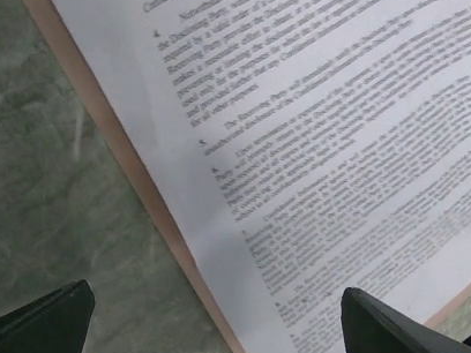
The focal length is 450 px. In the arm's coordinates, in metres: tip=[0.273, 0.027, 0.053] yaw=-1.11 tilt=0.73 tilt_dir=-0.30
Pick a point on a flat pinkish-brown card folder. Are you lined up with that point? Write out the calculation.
Flat pinkish-brown card folder: pixel (141, 189)
Going straight down, the gripper lands at: (157, 250)
Error right in the picture ≈ -0.006 m
Error up in the picture ≈ 0.026 m
Picture right, in the arm's axes = (cos(yaw), sin(yaw)) = (cos(-1.11), sin(-1.11)) = (0.445, -0.896)
Picture up, in the arm's axes = (-sin(yaw), cos(yaw)) = (0.896, 0.445)
Move = error right × picture right + error up × picture up = -0.006 × (0.445, -0.896) + 0.026 × (0.896, 0.445) = (0.021, 0.017) m
Target = tip + move = (0.273, 0.027) + (0.021, 0.017) = (0.294, 0.044) m
Distance to move = √(0.021² + 0.017²) = 0.027 m
Lined up (within 0.02 m)? 0.027 ≥ 0.02, so no
